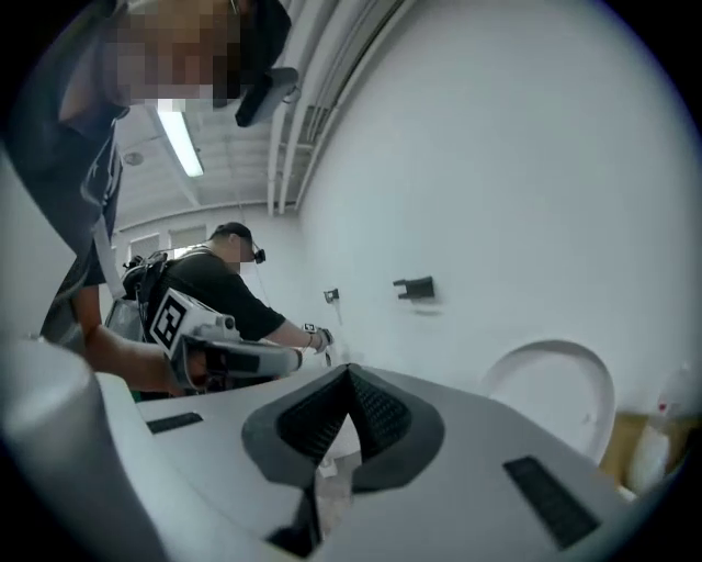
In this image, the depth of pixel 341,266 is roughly 145 centimetres.
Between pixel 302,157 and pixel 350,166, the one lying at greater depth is pixel 302,157.
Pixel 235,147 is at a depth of 126 centimetres.
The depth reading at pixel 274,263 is 235 centimetres.
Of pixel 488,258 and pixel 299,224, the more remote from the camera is pixel 299,224.
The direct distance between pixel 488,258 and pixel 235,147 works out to 233 centimetres.
